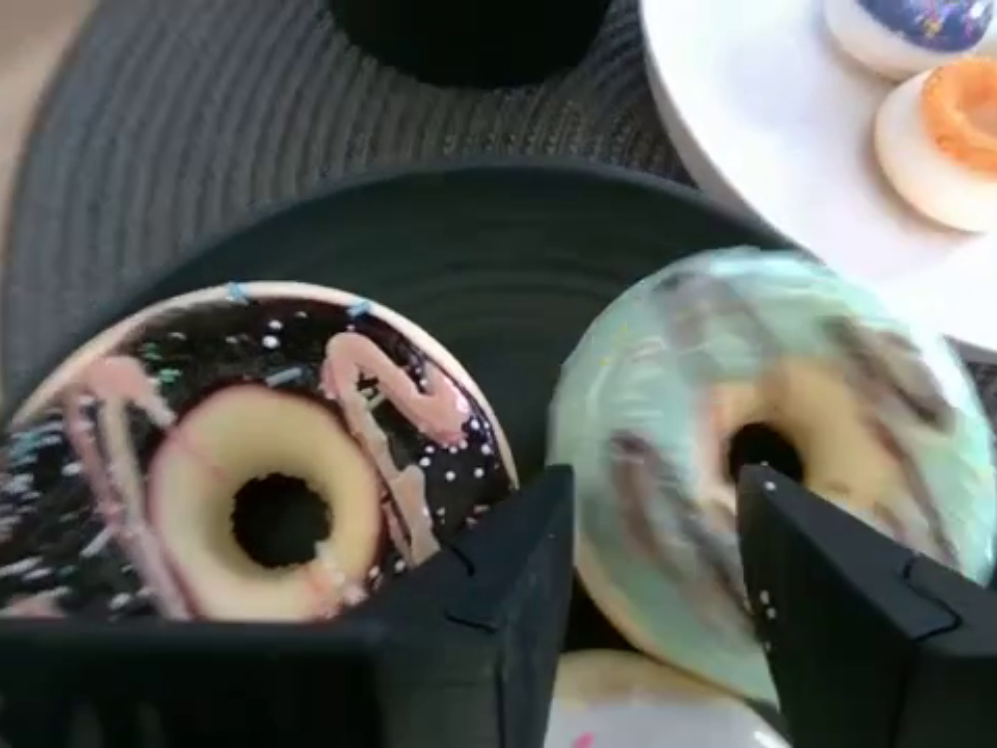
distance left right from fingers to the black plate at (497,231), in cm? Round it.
Left: 3 centimetres.
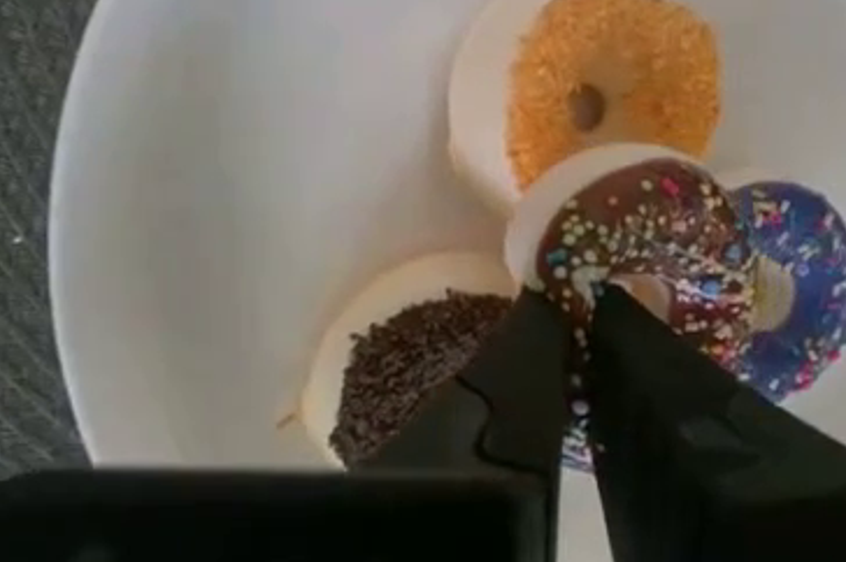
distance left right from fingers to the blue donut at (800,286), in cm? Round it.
Right: 5 centimetres.
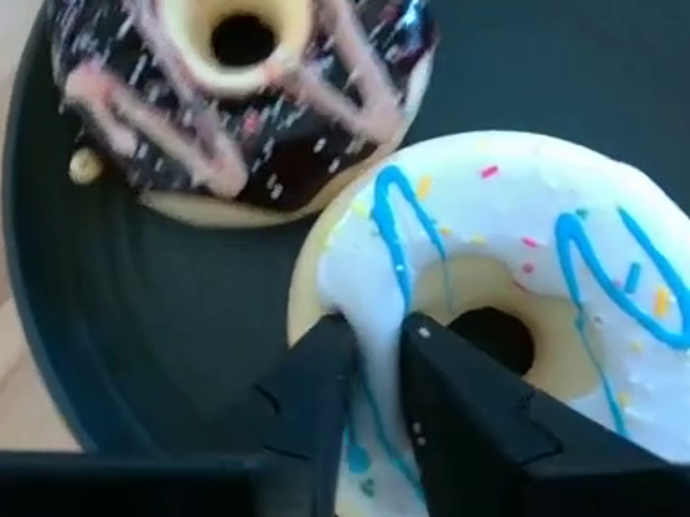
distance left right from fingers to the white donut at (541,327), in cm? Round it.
Right: 3 centimetres.
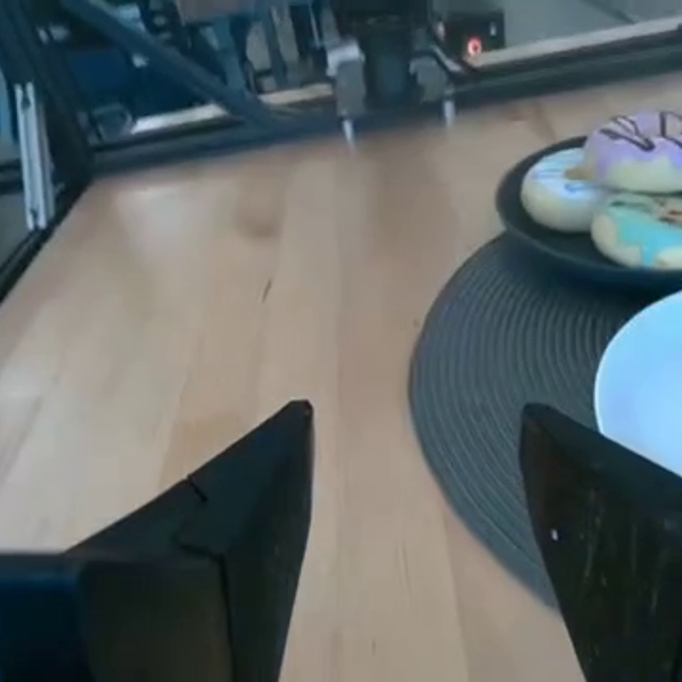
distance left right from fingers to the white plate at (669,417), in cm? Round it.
Right: 13 centimetres.
